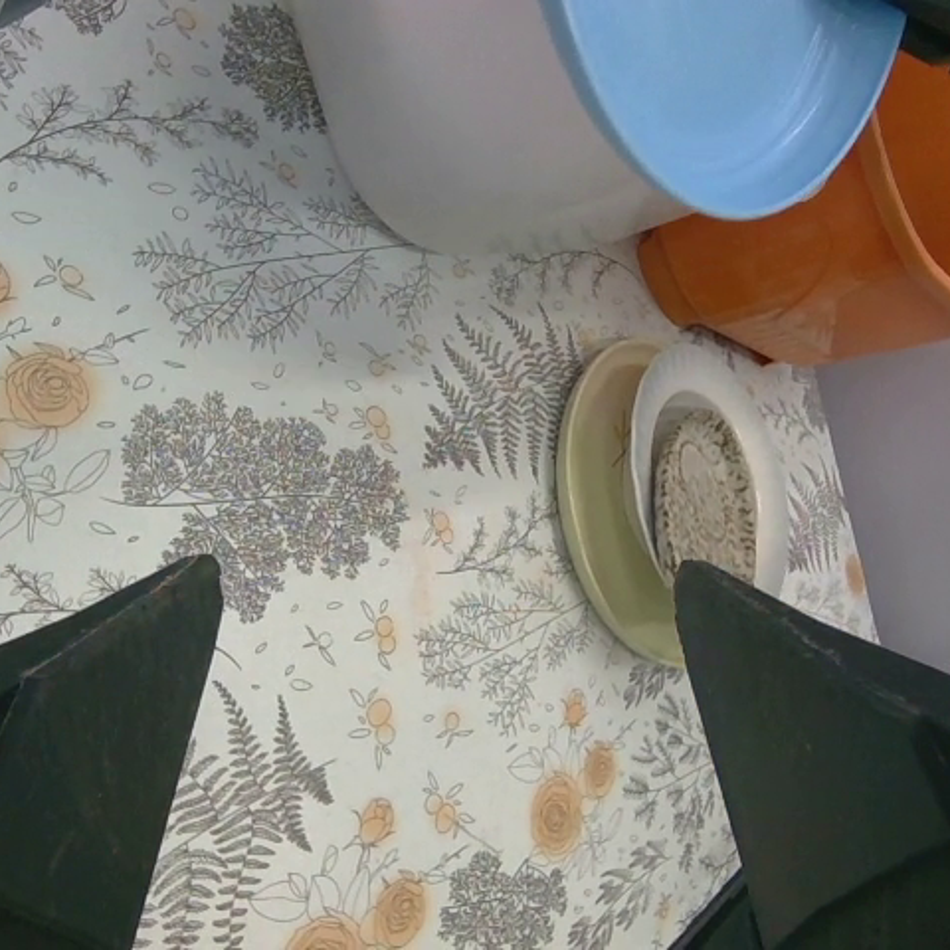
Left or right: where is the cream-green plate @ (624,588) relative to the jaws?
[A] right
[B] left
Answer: [A]
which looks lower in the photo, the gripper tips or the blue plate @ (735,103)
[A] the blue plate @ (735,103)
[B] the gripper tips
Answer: [B]
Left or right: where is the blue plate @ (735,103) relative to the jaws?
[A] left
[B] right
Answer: [B]
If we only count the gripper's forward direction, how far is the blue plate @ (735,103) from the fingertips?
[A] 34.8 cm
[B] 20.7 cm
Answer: [B]
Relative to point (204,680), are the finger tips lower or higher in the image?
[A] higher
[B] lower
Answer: [A]
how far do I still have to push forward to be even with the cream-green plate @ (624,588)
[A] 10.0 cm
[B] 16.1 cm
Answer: [B]
